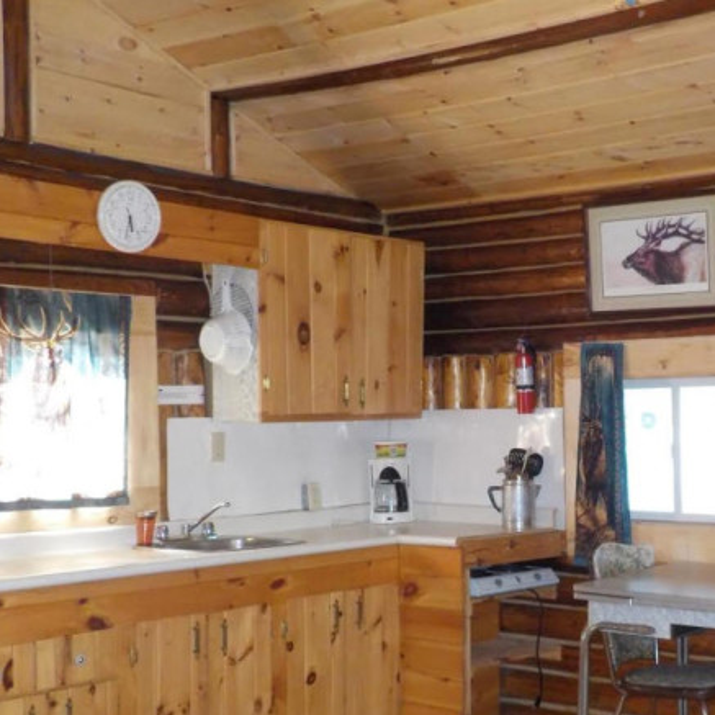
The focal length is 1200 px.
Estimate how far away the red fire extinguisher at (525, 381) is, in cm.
550.0
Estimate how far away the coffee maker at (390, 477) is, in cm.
568.8
